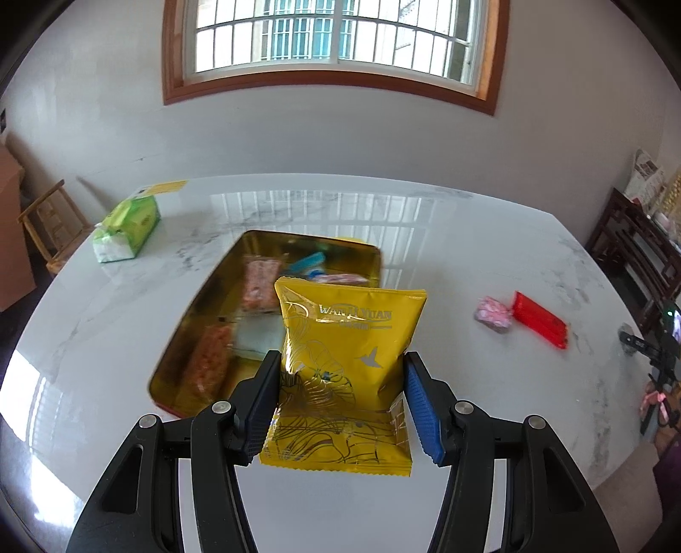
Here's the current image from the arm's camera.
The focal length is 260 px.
So how far away from us is the gold tin tray seen at x=204, y=306 in this picture? A rough figure will do. Reply in plain English. The depth of the gold tin tray seen at x=204, y=306 is 24 centimeters.
Can you tell how far the red packet seen at x=541, y=320 is from the camera? A rough figure will do. Reply in plain English. The distance between the camera and the red packet seen at x=541, y=320 comes out to 29 centimeters.
Pick the farther one: the yellow snack packet seen at x=347, y=340 or the white marble table seen at x=468, y=238. Reply in plain English. Checking the yellow snack packet seen at x=347, y=340 against the white marble table seen at x=468, y=238, the farther from the camera turns out to be the white marble table.
In three-dimensional space, how far apart are the yellow snack packet seen at x=347, y=340 and the gold tin tray seen at x=204, y=306? A rough figure will do. Reply in plain English. The real-world distance between the yellow snack packet seen at x=347, y=340 and the gold tin tray seen at x=204, y=306 is approximately 20 centimeters.
Between the green tissue pack seen at x=128, y=228 and the small pink wrapped snack seen at x=493, y=314, what's the distance? A rough figure will do. Reply in plain English. The Euclidean distance from the green tissue pack seen at x=128, y=228 to the small pink wrapped snack seen at x=493, y=314 measures 56 centimeters.
Is the small pink wrapped snack seen at x=493, y=314 in excess of 13 centimeters from the lens? Yes or no? Yes
